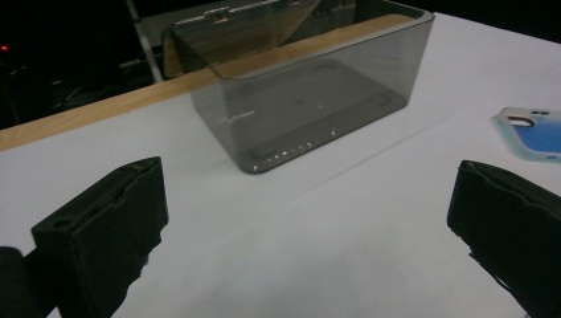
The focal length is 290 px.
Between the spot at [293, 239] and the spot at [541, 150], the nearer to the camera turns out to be the spot at [293, 239].
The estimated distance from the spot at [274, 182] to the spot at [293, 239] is 6 centimeters.
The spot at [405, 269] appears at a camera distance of 20 centimeters.
